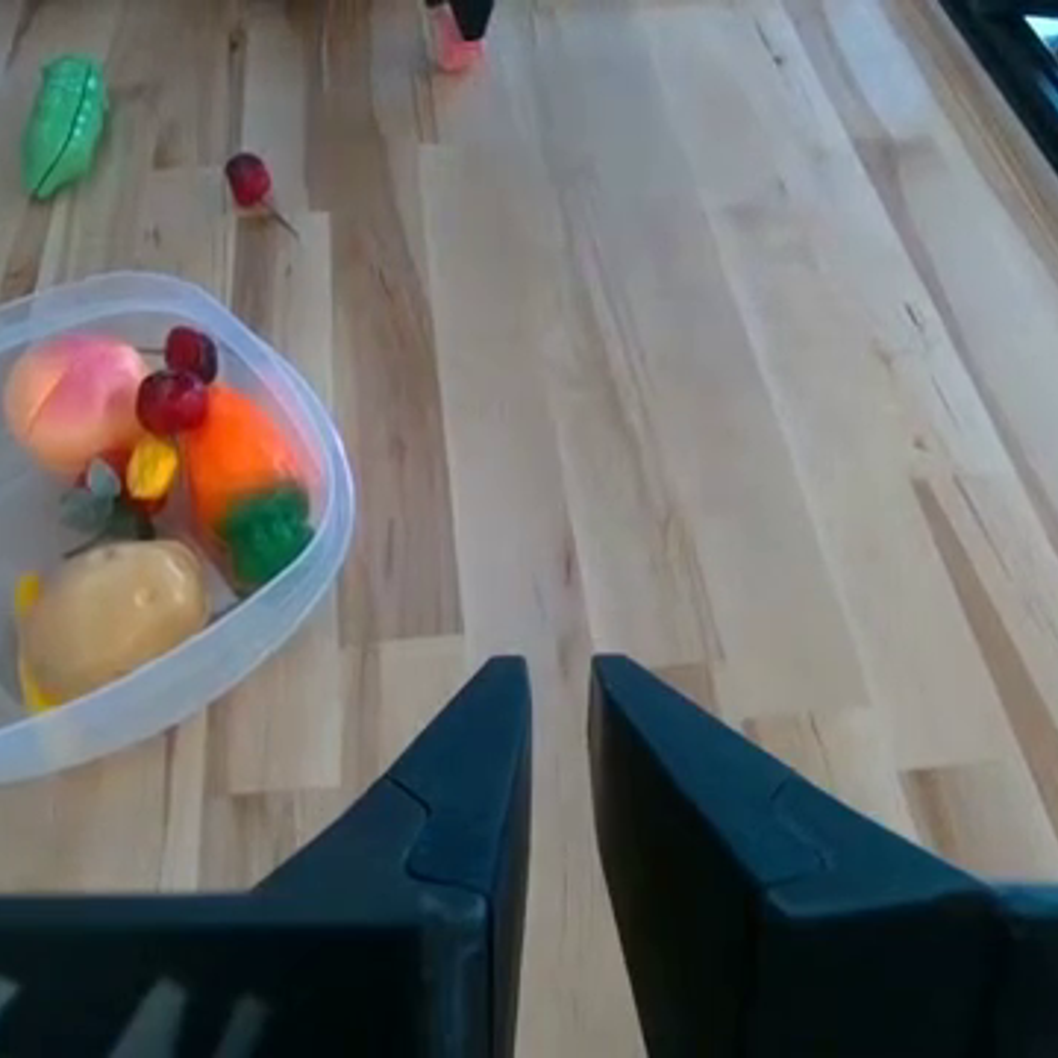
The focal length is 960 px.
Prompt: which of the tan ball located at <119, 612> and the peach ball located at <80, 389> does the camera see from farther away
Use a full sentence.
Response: Of the tan ball located at <119, 612> and the peach ball located at <80, 389>, the more remote from the camera is the peach ball.

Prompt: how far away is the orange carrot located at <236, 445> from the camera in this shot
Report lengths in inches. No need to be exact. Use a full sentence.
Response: The orange carrot located at <236, 445> is at a depth of 13 inches.

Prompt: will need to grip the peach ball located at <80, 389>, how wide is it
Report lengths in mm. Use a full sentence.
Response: The width of the peach ball located at <80, 389> is 44 millimetres.

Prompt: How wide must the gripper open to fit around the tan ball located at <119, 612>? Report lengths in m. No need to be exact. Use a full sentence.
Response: From the image, the width of the tan ball located at <119, 612> is estimated at 0.04 metres.

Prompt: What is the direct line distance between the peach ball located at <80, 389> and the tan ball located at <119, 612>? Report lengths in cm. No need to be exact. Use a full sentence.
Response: Measured point to point, the peach ball located at <80, 389> and the tan ball located at <119, 612> are 9 centimetres apart.

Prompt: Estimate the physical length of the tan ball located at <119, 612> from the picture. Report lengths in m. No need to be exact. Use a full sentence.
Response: The length of the tan ball located at <119, 612> is about 0.06 metres.

